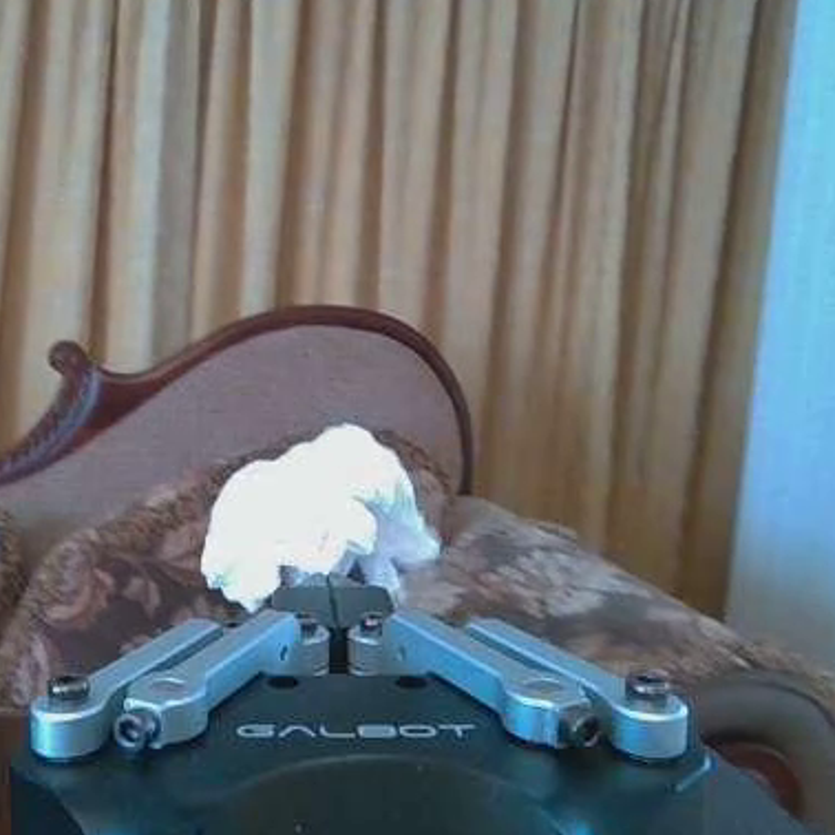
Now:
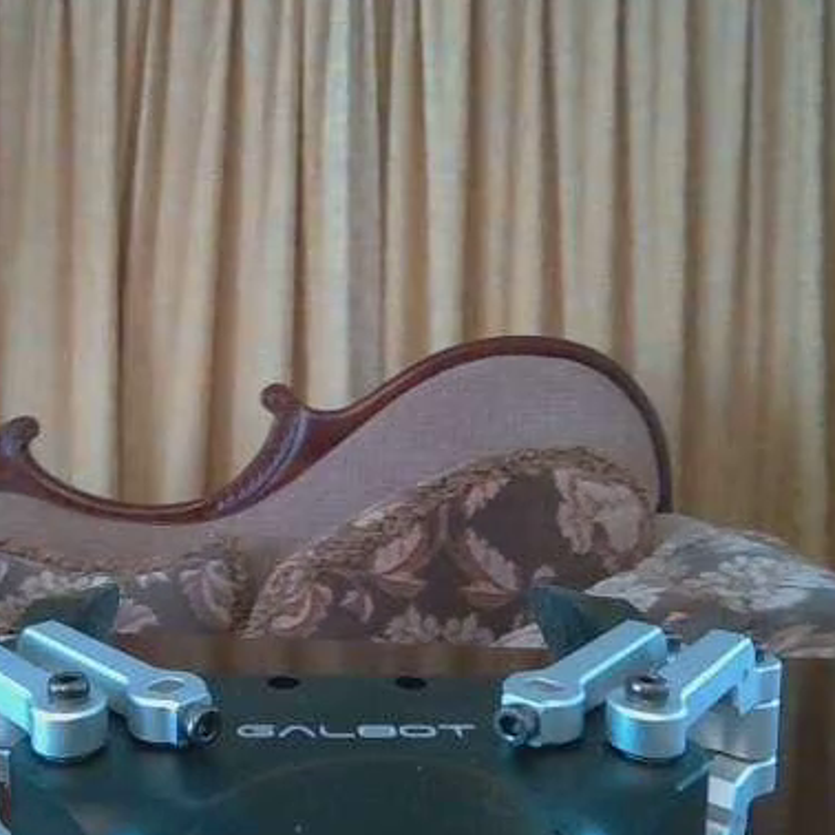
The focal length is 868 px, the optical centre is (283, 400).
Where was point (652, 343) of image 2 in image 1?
[462, 319]
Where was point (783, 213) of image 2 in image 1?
[592, 199]
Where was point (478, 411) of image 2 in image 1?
[285, 384]
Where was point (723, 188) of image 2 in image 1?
[540, 169]
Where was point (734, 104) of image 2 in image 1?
[557, 85]
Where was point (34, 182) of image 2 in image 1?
out of view
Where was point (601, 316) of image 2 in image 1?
[416, 289]
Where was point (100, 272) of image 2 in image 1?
out of view
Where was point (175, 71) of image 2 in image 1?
out of view
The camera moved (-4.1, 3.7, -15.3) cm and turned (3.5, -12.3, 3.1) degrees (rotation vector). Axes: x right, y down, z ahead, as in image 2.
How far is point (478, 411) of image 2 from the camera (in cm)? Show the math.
Match in image 1: (285, 384)
Lens distortion: small
Corrected for the turn = (285, 384) rotated by (-3.5, 12.3, -3.1) degrees = (475, 432)
Shift in y = 432 - 411 = 21 px
Pixels from centre = 432 - 400 = 32 px
Depth = (focal length · move down - pixels from centre · move ahead) / shift = (868 · 3.7 - 32 · (-15.3)) / 21 = (3211.6 - (-489.6)) / 21 = 3701.2 / 21 = 176.2 cm
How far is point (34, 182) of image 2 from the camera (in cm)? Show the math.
Match in image 1: out of view, so can't triangulate
Depth by eye ≈ 241.3 cm
